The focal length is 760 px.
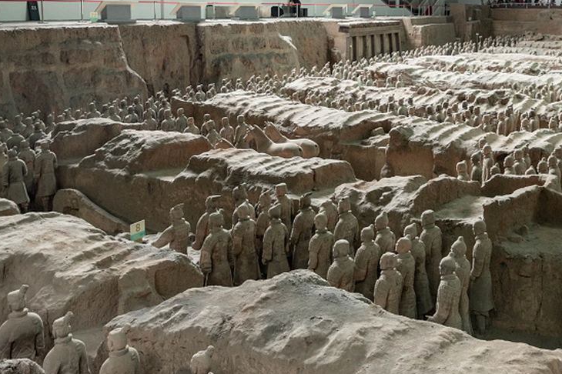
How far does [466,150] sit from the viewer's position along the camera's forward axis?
9.10 meters

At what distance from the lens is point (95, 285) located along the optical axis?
16.4 ft

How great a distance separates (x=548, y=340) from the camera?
5833mm

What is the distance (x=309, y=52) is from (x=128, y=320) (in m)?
16.9

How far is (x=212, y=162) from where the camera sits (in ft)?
26.9

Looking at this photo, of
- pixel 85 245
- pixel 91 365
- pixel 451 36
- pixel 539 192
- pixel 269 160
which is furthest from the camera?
pixel 451 36

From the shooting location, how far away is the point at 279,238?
6.51 metres

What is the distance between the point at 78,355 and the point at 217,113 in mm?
8231

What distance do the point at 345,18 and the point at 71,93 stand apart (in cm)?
1273

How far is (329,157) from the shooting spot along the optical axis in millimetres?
10300

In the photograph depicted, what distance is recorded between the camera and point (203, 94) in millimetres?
13359

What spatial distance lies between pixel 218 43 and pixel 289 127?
21.5ft

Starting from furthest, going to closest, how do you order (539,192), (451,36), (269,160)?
1. (451,36)
2. (269,160)
3. (539,192)

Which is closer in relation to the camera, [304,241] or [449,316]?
[449,316]

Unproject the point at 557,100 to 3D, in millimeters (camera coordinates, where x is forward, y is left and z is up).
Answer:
(12827, -4799, 1500)

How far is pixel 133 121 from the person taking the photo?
38.9 feet

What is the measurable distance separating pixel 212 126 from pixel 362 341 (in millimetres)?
7155

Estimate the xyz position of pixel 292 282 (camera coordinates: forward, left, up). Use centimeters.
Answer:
(453, -7, -57)

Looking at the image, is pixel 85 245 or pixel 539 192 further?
pixel 539 192

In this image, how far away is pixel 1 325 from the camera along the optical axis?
444 cm

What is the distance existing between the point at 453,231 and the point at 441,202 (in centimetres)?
60

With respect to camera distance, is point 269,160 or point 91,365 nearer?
point 91,365

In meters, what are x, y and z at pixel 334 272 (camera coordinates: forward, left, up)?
(5.56, -0.39, -0.63)
